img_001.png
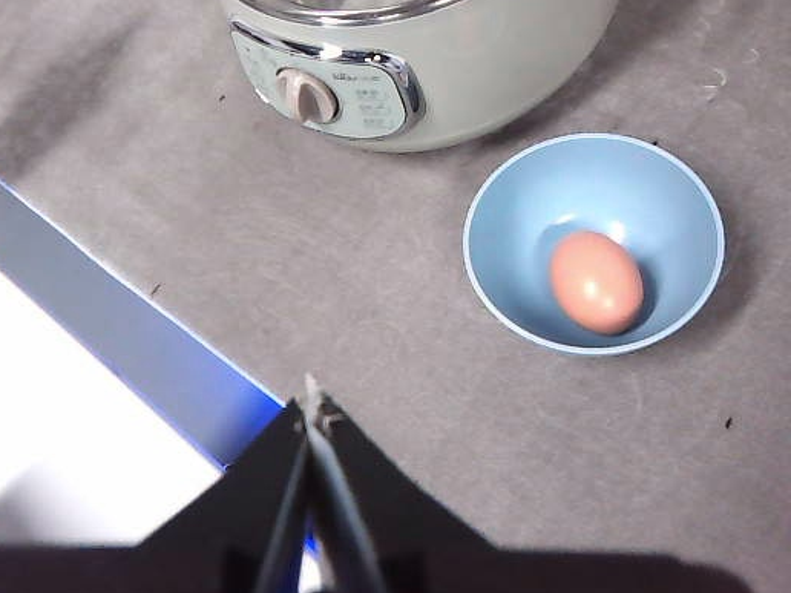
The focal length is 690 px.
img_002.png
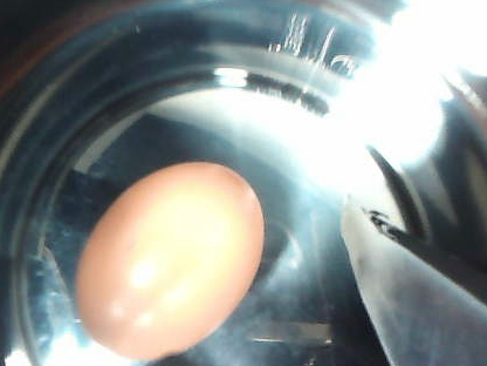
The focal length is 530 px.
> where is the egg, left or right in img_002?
left
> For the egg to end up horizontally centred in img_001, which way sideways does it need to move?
left
